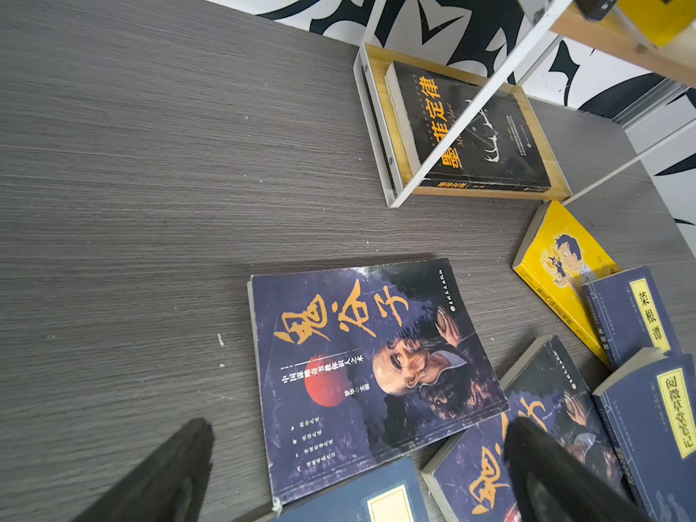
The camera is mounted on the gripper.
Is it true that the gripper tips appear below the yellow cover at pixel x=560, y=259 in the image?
Yes.
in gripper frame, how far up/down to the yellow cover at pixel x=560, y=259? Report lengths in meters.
0.09 m down.
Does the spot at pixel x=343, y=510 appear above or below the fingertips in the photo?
Below.
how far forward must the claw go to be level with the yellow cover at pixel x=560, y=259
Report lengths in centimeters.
30 cm.
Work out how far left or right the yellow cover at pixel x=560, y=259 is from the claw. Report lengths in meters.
0.27 m to the right.
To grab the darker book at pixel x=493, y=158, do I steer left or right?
Right.
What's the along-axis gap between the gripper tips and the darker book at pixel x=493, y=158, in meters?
0.32 m.
